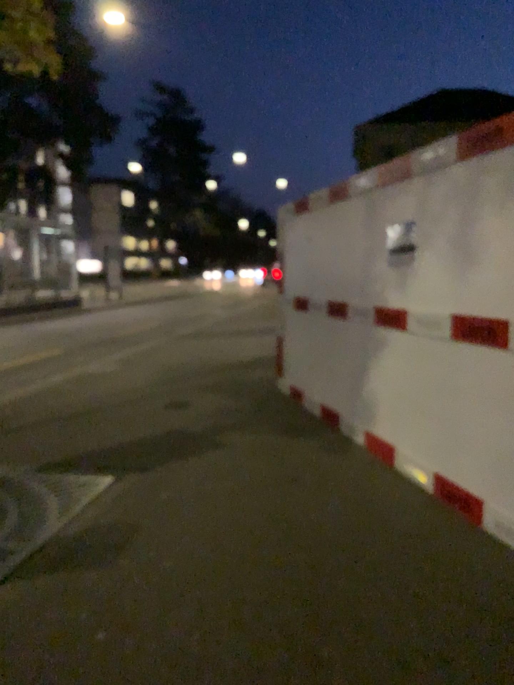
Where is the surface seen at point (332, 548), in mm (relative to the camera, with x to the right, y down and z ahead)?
(376, 1057, 2883)

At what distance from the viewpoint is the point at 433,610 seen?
2.35 meters

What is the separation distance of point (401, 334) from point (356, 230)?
3.51 ft

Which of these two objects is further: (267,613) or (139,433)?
(139,433)

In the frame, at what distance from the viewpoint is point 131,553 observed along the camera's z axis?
287 cm

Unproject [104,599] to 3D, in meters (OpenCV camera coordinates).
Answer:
(-0.64, 1.12, 2.47)

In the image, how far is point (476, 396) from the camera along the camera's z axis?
3170 mm

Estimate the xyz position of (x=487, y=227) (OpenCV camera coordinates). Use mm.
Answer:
(1194, -555, 3008)

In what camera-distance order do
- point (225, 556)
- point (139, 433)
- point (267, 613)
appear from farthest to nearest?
point (139, 433) > point (225, 556) > point (267, 613)

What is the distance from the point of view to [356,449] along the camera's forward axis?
4562 mm

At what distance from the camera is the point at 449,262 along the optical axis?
3.35m

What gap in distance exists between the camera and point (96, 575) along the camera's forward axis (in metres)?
2.67

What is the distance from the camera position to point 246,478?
12.8ft

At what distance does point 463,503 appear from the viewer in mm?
3242

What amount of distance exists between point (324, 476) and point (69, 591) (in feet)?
6.18

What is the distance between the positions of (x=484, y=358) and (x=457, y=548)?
0.98m

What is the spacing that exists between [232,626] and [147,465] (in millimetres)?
2035

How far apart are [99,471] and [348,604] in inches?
88.6

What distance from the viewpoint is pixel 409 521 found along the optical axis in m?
3.16

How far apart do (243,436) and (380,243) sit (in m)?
1.94

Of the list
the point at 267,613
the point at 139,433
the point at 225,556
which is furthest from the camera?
the point at 139,433

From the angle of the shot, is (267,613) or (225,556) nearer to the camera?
(267,613)
